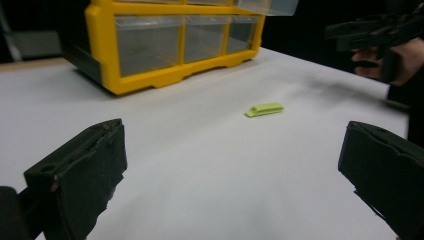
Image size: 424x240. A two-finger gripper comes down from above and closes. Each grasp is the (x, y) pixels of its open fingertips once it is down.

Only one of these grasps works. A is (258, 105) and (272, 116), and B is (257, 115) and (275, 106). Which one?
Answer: A

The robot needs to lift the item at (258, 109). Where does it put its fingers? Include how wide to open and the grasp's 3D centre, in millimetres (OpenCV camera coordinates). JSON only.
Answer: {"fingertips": [[256, 103], [278, 119]], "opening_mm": 49, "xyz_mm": [82, -14, 324]}

